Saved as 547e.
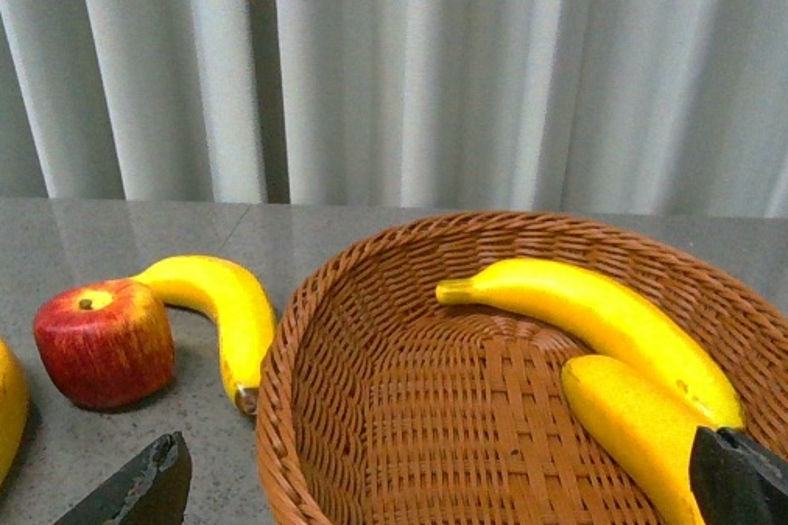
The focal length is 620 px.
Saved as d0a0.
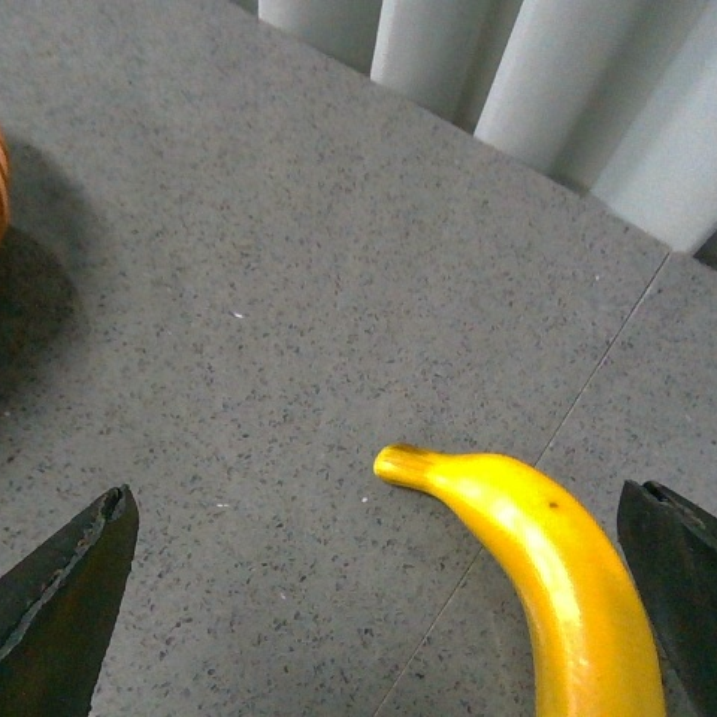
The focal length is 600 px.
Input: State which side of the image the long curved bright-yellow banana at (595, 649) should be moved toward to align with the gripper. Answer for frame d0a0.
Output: Left.
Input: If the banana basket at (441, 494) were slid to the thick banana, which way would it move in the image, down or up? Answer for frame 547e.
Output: Up.
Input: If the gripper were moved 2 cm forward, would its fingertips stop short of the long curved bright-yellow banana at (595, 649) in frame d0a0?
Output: Yes.
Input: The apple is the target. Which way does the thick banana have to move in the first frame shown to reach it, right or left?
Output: Left.
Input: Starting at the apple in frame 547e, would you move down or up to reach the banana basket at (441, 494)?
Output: Down.
